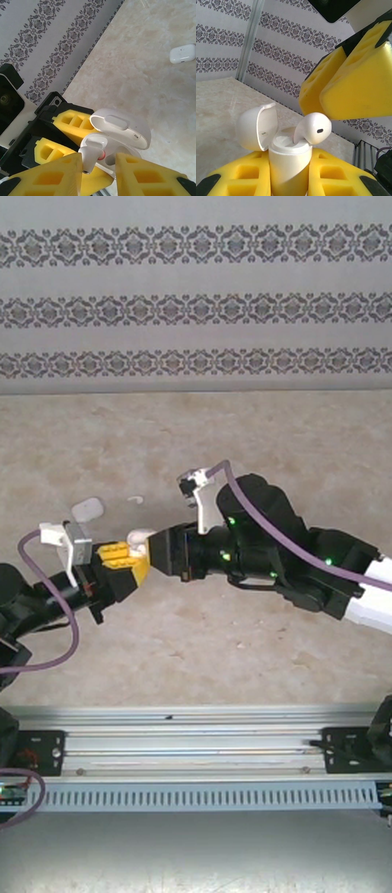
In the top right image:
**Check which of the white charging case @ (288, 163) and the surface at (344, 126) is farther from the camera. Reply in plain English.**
Out of the white charging case @ (288, 163) and the surface at (344, 126), the one further from the camera is the surface at (344, 126).

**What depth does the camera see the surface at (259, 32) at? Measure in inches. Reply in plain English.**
Seen from the camera, the surface at (259, 32) lies at a depth of 33.1 in.

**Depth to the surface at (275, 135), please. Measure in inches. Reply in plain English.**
Seen from the camera, the surface at (275, 135) lies at a depth of 3.2 in.

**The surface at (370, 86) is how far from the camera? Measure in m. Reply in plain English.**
The surface at (370, 86) is at a depth of 0.075 m.

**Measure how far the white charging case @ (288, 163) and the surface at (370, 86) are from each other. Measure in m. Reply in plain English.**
The vector from the white charging case @ (288, 163) to the surface at (370, 86) has a length of 0.050 m.

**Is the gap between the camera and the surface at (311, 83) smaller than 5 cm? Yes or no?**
no

